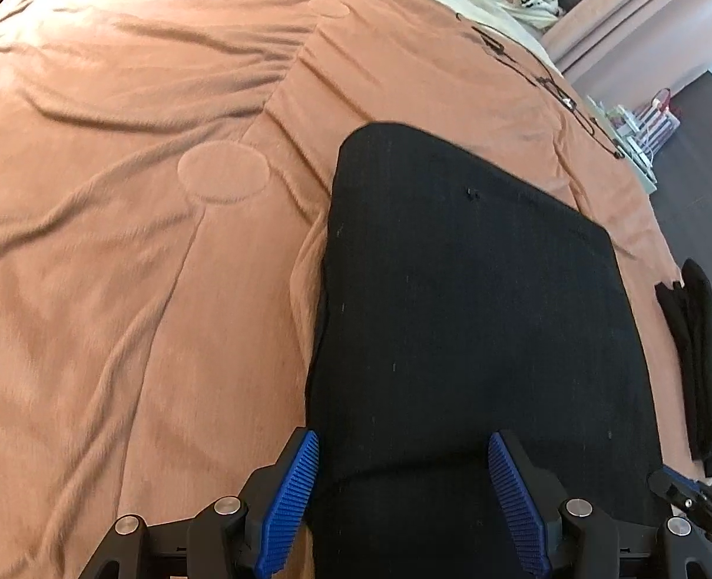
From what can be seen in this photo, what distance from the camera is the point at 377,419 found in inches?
4.40

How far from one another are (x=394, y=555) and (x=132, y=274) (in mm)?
151

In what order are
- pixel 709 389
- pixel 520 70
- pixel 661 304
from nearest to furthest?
pixel 709 389 < pixel 661 304 < pixel 520 70

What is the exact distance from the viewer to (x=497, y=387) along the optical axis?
0.133 metres

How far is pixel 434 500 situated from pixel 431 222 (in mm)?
118

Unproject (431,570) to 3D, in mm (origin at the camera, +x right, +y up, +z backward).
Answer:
(22, -90, -90)

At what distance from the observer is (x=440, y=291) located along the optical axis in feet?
0.479

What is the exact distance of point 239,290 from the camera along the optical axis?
159 mm

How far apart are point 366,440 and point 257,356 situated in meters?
0.063

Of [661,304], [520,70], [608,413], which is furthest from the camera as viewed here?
[520,70]

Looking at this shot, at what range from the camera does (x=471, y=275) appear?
6.21 inches

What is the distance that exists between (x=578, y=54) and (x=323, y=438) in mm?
1751

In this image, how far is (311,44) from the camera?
0.311 meters

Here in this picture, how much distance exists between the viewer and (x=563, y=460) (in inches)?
5.03

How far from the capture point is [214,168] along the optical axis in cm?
18.6

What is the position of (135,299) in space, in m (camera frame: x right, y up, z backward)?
(-0.095, -0.001, -0.135)

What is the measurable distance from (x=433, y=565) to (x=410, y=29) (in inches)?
22.55

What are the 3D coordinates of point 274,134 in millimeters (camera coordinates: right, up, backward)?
(-55, 102, -219)

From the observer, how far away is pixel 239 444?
12.6cm

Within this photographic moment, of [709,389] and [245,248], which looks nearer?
[245,248]

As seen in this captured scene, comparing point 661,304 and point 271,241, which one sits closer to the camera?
point 271,241

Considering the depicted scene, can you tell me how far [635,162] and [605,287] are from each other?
1506 mm
